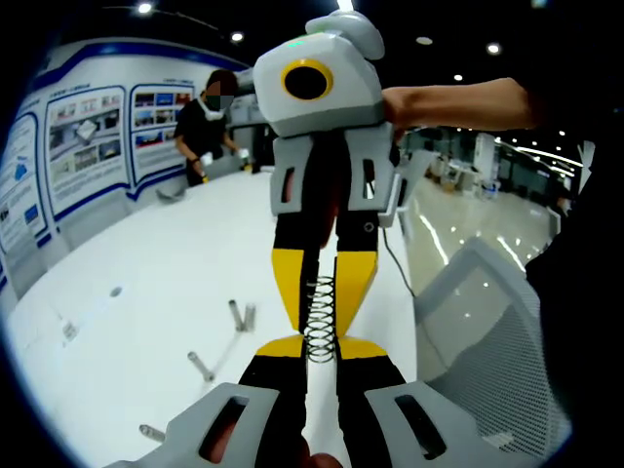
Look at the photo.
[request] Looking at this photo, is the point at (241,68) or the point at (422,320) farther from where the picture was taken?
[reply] the point at (241,68)
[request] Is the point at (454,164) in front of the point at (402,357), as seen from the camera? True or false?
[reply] false
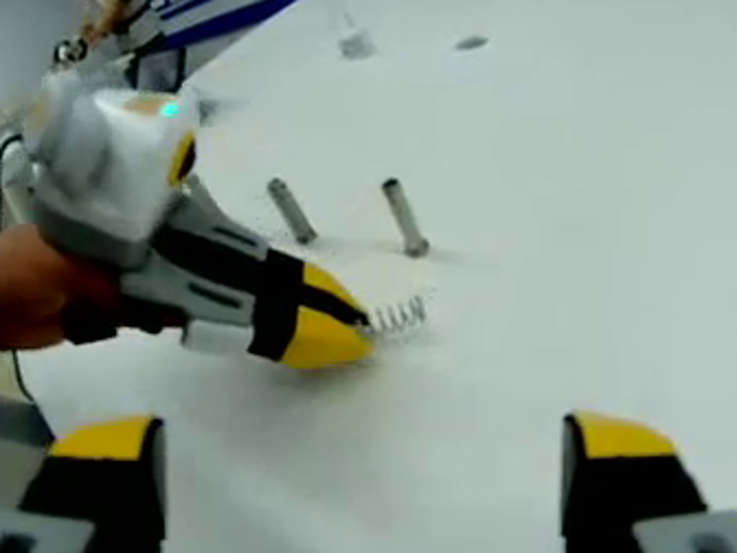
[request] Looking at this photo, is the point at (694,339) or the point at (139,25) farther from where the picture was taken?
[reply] the point at (139,25)
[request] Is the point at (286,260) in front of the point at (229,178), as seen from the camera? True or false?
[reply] true
